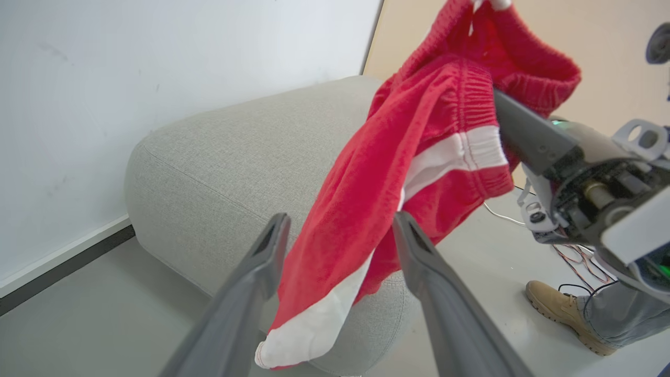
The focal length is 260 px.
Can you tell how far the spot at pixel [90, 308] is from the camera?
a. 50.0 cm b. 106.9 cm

a

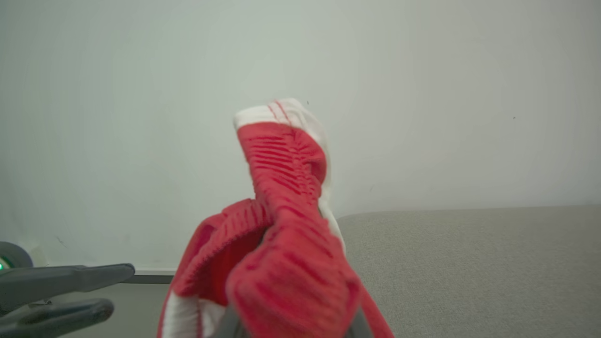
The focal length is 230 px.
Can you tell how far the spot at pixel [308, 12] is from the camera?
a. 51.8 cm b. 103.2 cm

a

